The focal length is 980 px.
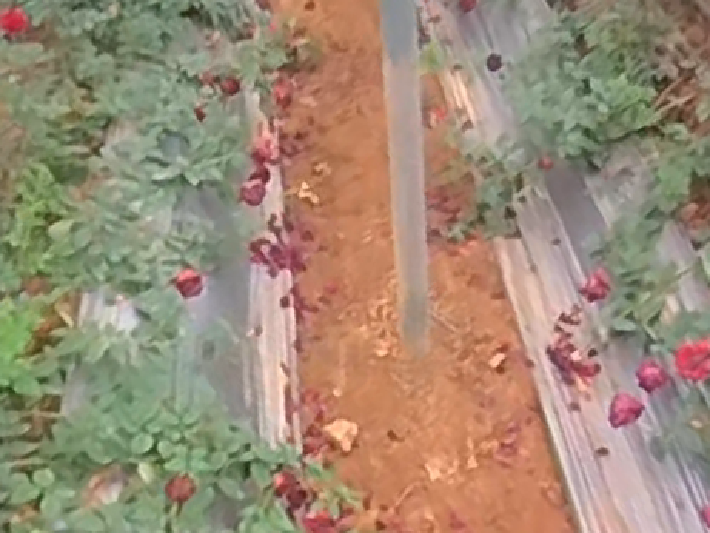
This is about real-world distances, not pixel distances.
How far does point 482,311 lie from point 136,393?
33.65 inches

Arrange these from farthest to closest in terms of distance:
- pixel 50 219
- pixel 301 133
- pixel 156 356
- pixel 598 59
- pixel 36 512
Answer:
1. pixel 301 133
2. pixel 598 59
3. pixel 50 219
4. pixel 156 356
5. pixel 36 512

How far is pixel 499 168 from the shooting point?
230.6cm

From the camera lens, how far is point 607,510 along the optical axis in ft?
5.473

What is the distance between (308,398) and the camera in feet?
6.292

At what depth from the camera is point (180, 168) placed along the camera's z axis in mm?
2156

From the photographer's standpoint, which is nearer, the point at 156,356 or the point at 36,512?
the point at 36,512

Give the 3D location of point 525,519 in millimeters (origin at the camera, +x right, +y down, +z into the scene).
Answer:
(295, 438, 1673)

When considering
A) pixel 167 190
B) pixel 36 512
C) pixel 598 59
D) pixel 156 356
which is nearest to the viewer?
pixel 36 512

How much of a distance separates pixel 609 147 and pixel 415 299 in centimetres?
57.7

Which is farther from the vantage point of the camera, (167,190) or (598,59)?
(598,59)

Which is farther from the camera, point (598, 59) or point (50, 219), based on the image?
point (598, 59)

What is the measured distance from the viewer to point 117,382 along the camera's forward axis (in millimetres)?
1579

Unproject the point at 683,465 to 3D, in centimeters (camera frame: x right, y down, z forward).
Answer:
(54.8, 33.3, 162.4)

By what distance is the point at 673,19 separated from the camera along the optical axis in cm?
234.0

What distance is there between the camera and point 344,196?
2493 millimetres

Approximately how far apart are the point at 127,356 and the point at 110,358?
0.091ft

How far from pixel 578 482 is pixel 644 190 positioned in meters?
0.596

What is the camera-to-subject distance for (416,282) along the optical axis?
1.872 metres

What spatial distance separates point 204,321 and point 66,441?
366 millimetres

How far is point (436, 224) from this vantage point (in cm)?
239.8

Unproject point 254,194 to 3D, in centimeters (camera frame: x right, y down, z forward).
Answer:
(-19.7, -13.9, 193.9)

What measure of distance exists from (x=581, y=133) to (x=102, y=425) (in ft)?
3.934
